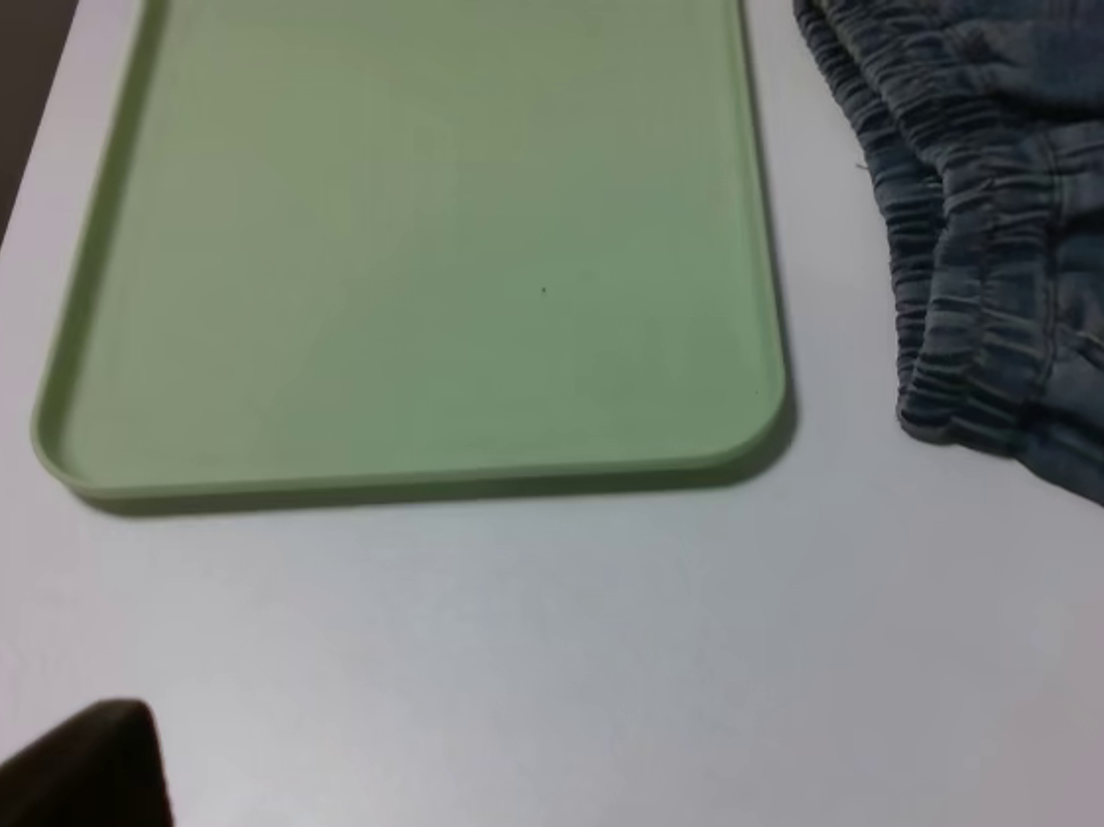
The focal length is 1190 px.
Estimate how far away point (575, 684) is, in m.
0.377
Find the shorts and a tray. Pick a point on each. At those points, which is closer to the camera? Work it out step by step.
Shorts: pixel (1067, 304), depth ≈ 39.7 cm
Tray: pixel (408, 241), depth ≈ 48.2 cm
Depths: 39.7 < 48.2
Closer: shorts
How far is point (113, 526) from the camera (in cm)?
42.8
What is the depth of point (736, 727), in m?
0.365
